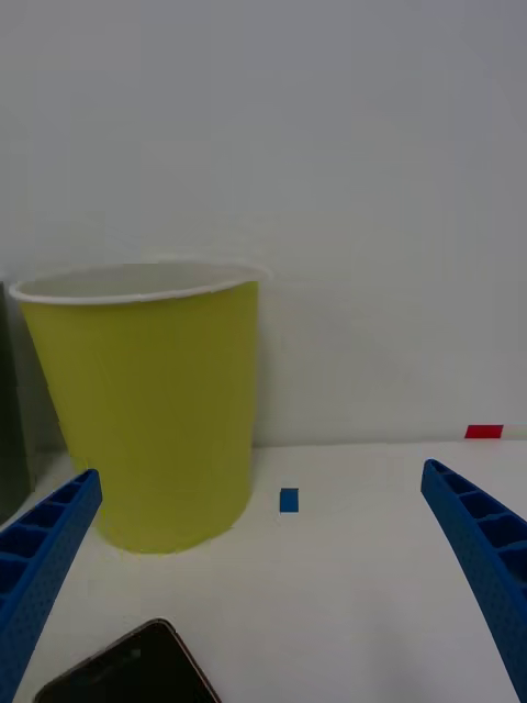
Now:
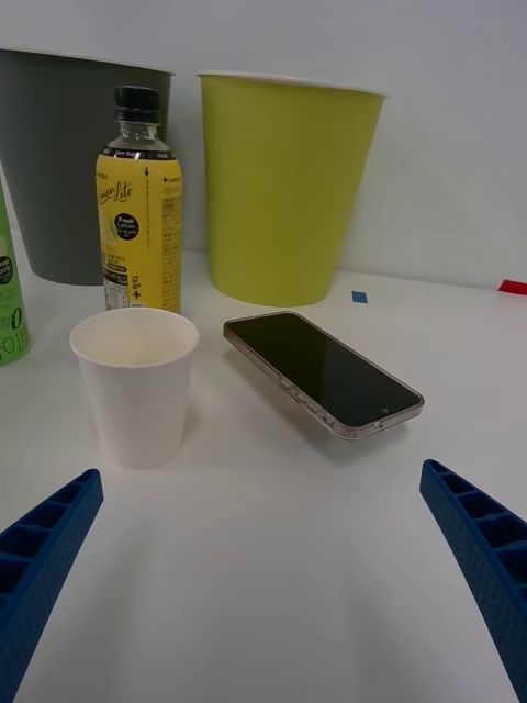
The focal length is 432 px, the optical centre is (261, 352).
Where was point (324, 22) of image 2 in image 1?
[184, 192]
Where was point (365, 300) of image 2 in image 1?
[295, 504]
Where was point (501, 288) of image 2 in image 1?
[467, 435]
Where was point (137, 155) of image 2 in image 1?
out of view
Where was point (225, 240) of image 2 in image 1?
hidden
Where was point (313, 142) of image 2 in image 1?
[163, 361]
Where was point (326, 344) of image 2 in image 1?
out of view
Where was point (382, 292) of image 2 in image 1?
[320, 480]
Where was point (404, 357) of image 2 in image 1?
[346, 638]
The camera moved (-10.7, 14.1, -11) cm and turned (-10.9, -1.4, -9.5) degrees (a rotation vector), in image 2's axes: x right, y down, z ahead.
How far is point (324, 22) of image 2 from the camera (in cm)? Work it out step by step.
Same point in image 1: (184, 192)
Lens distortion: small
With the camera's turn undone = (184, 192) rotated by (10.9, 1.4, 9.5) degrees = (225, 80)
Shift in x = 225 - 324 = -99 px
Pixels from centre = 225 - 261 = -36 px
Depth = (focal length · move right - pixels from centre · move ahead) / shift = (432 · (-10.7) - (-36) · (-11)) / (-99) = (-4622.4 - 396) / (-99) = -5018.4 / (-99) = 50.7 cm
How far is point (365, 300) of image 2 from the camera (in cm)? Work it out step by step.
Same point in image 1: (295, 504)
Lens distortion: small
With the camera's turn undone = (295, 504) rotated by (10.9, 1.4, 9.5) degrees = (286, 421)
Shift in y = 421 - 300 = 121 px
Pixels from centre = 421 - 352 = 69 px
Depth = (focal length · move down - pixels from centre · move ahead) / shift = (432 · 14.1 - 69 · (-11)) / 121 = (6091.2 - (-759)) / 121 = 6850.2 / 121 = 56.6 cm
